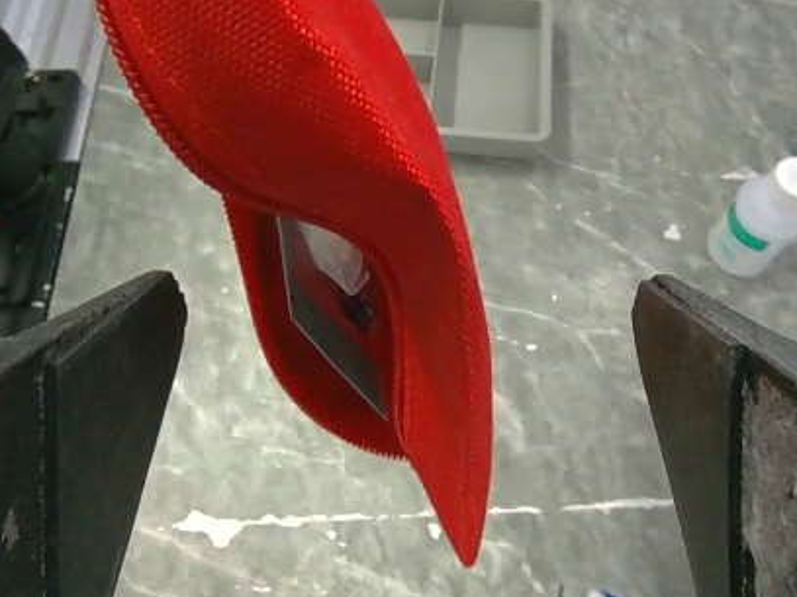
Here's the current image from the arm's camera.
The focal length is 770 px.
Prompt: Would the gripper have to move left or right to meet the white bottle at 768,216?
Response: Right, as far as I can tell.

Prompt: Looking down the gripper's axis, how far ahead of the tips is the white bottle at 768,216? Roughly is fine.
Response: 21 centimeters from the fingertips.

